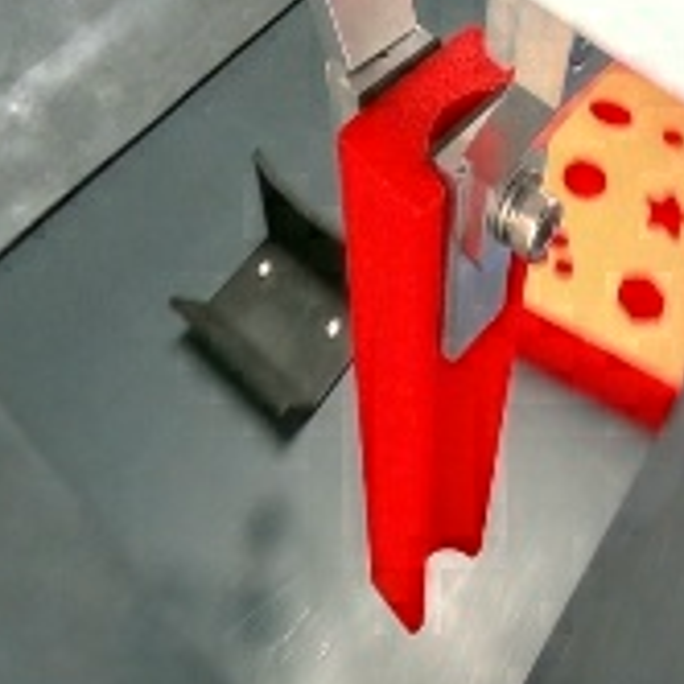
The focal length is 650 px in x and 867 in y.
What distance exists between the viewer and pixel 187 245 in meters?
0.574

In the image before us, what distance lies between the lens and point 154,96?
25.39 inches

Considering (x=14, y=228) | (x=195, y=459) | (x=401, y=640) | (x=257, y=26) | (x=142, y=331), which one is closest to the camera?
(x=401, y=640)

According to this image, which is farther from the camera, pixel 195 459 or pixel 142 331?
pixel 142 331

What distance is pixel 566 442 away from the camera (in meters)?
0.453

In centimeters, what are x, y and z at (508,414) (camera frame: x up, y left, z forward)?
(-4.0, -12.4, 46.8)

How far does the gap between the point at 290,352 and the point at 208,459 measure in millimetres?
87

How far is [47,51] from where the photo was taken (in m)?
0.608

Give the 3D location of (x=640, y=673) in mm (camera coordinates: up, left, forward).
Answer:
(-131, -157, 317)

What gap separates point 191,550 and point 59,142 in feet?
1.072

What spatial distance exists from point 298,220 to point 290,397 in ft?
0.366

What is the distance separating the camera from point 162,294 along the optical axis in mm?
551

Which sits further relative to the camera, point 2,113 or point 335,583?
point 2,113

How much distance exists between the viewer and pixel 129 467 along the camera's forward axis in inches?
18.81

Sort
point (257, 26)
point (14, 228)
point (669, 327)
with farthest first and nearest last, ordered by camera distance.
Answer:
point (257, 26)
point (14, 228)
point (669, 327)

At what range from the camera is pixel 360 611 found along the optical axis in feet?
1.351

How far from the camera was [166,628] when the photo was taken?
0.402 metres

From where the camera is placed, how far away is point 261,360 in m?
0.491

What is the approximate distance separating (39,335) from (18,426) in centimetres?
6.6

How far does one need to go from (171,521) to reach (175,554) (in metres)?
0.020

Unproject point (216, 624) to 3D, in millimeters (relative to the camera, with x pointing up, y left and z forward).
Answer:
(-138, 82, 417)

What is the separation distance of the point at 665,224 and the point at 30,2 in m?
0.558

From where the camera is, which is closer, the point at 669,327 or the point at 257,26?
the point at 669,327
